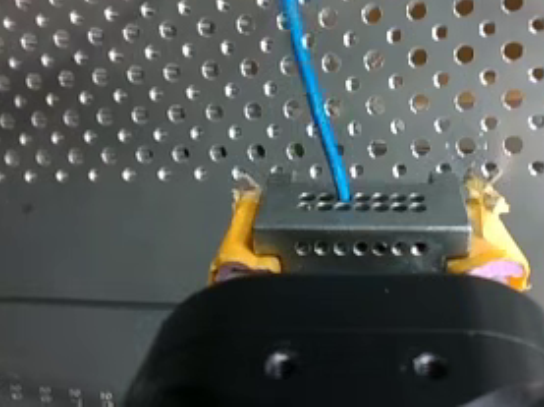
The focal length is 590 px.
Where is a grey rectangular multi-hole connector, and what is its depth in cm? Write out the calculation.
Position in the image: (397, 231)
Opposite edges: (254, 226), (468, 223)
Size in the image = √((468 - 254)² + (226 - 223)²) = 214 px
True size ≈ 4.3 cm
Depth = focal length × true size / size in the image = 590 × 4.3 / 214 = 11.9 cm
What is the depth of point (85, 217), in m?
0.311
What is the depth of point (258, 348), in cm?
7.6
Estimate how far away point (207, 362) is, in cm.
7.5
